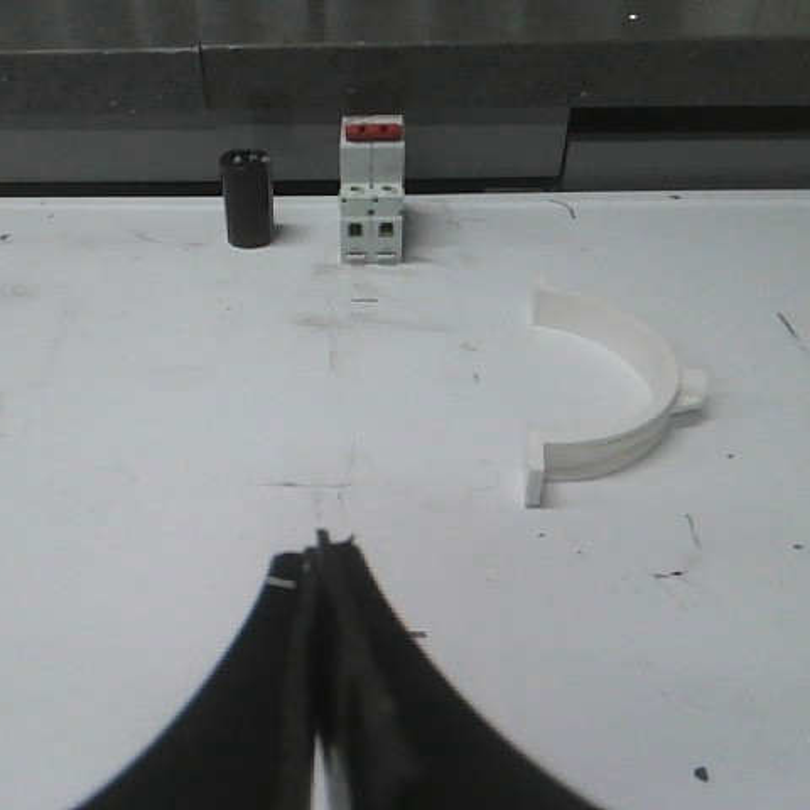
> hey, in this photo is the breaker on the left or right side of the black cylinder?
Right.
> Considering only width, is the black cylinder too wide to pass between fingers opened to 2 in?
No.
